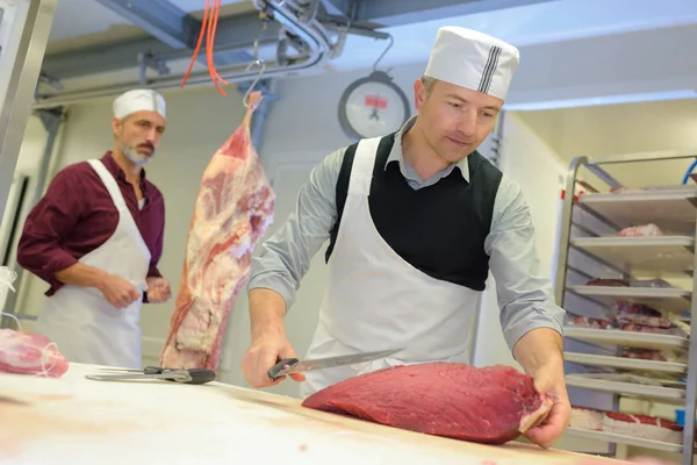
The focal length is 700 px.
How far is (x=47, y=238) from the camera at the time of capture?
9.53 feet

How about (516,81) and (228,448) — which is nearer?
(228,448)

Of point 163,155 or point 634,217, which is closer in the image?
point 634,217

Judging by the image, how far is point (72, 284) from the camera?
2.87m

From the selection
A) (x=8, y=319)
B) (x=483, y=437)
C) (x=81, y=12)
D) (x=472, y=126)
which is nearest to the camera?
(x=483, y=437)

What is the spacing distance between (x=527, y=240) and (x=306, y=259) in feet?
1.91

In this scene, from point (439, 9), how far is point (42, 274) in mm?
2391

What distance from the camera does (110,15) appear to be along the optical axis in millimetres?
5004

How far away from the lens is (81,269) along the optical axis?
2.83 metres

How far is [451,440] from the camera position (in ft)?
3.76

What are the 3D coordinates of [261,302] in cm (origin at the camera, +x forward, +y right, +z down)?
(161, -20, 16)

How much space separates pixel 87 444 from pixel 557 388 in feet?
3.25

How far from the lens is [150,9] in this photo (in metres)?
4.57

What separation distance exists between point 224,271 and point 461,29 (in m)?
1.61

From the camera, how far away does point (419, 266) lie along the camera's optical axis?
190 centimetres

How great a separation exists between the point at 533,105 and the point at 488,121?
8.41 ft

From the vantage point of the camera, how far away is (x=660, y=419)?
3295 mm

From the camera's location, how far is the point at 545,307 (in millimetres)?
1615

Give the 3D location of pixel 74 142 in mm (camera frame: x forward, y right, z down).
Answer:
(6520, -2557, -842)

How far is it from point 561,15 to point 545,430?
3.27 meters

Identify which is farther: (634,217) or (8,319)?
(8,319)

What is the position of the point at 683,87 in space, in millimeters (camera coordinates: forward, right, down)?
(3752, 1803, -778)

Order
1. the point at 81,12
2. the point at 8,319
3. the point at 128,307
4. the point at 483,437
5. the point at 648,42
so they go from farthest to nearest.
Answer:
the point at 8,319, the point at 81,12, the point at 648,42, the point at 128,307, the point at 483,437
